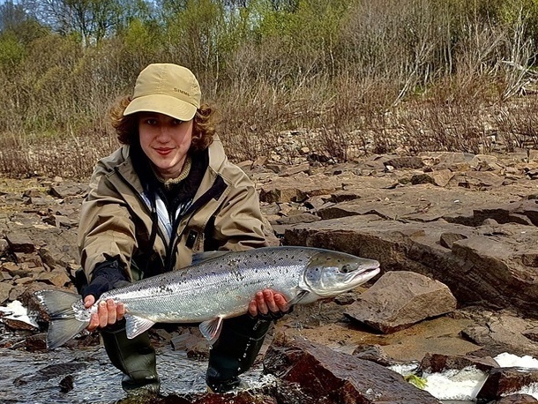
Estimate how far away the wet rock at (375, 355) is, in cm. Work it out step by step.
Endpoints: (354, 350), (393, 362)
Real size ≈ 32.3 cm
Size in the image = √((393 - 354)² + (362 - 350)²) = 41 px
Focal length ≈ 650 px
Distance from the camera = focal length × real size / size in the image = 650 × 32.3 / 41 = 512.1 cm
